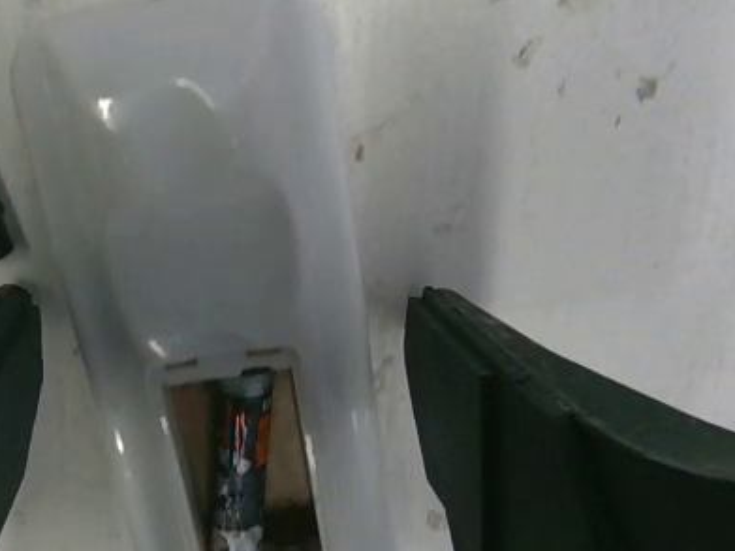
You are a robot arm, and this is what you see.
- distance from the surface at (711, 298) to the white remote control at (200, 209): 0.099 m
- d(the surface at (656, 219), the surface at (224, 47)): 0.086 m
- depth reading for the white remote control at (200, 209): 0.124 m
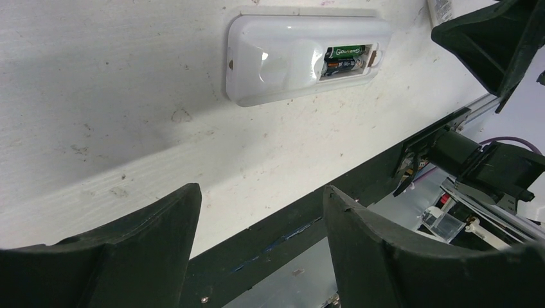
- distance from the remote control at (289, 61) to the batteries at (346, 59): 0.054 m
- d(the surface at (53, 84), the surface at (159, 172)): 0.074 m
- depth reading for the surface at (115, 58): 0.124 m
